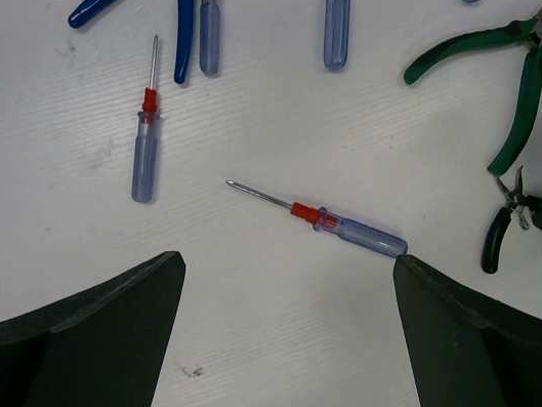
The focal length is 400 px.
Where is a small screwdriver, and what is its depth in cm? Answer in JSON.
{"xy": [147, 137], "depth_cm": 30.2}
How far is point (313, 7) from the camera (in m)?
0.321
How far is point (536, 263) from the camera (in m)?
0.363
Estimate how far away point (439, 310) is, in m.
0.104
